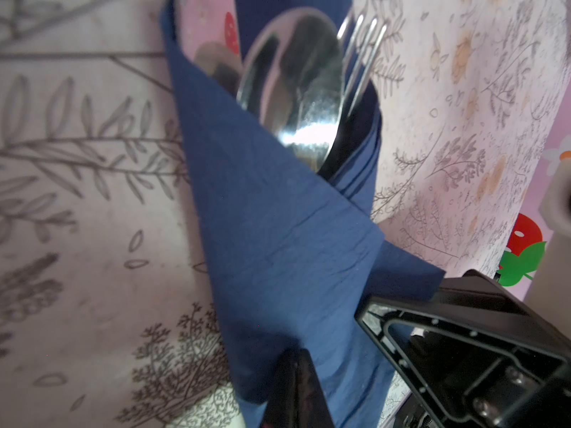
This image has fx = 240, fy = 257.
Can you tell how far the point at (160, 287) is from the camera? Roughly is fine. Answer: 0.06 meters.
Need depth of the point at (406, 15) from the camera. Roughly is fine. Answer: 0.09 meters.
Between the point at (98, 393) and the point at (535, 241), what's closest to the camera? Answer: The point at (98, 393).
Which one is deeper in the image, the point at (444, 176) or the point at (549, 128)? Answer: The point at (549, 128).
